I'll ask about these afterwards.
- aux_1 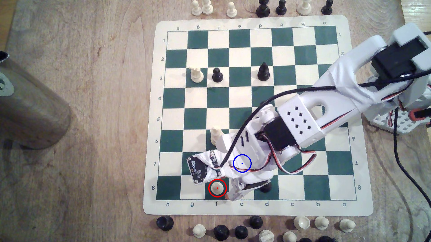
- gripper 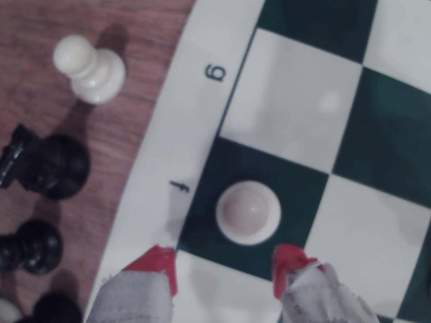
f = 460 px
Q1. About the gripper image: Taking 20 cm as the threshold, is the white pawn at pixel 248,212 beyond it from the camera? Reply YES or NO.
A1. NO.

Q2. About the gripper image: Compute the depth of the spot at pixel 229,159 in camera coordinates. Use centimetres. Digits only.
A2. 14.0

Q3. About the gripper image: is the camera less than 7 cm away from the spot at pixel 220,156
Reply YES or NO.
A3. NO.

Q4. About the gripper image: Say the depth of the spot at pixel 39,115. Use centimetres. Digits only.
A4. 14.9

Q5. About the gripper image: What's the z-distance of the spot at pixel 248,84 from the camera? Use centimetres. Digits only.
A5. 14.2

